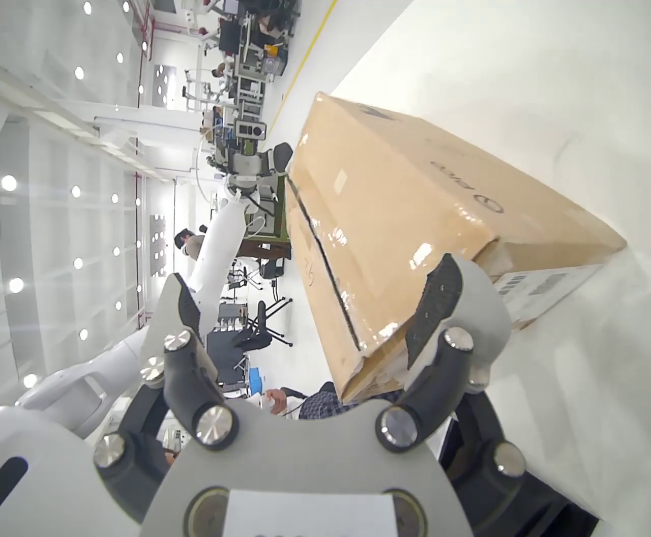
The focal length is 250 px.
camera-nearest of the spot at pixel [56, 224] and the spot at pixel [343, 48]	The spot at pixel [343, 48]
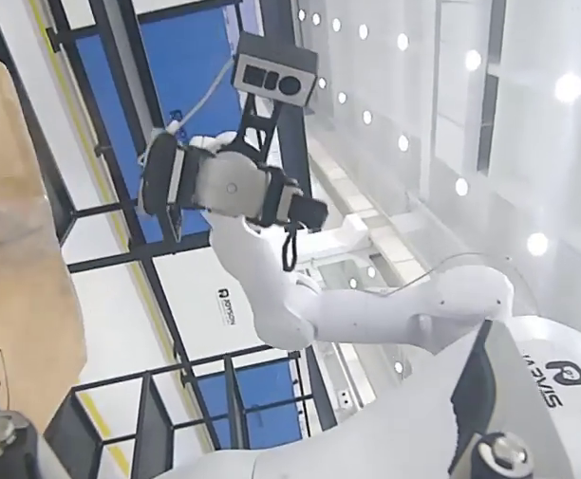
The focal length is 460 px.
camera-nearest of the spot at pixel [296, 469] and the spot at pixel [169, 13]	The spot at pixel [296, 469]
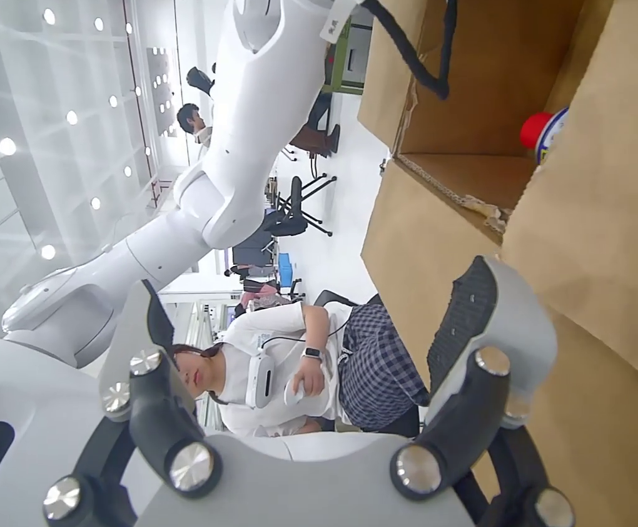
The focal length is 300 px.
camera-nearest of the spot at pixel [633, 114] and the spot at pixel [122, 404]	The spot at pixel [122, 404]
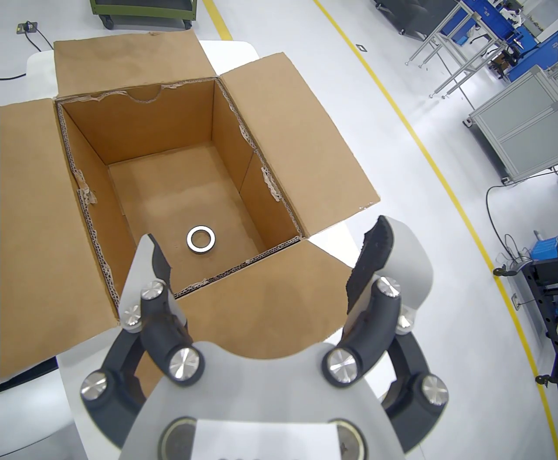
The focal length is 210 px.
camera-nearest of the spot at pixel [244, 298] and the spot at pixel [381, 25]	The spot at pixel [244, 298]
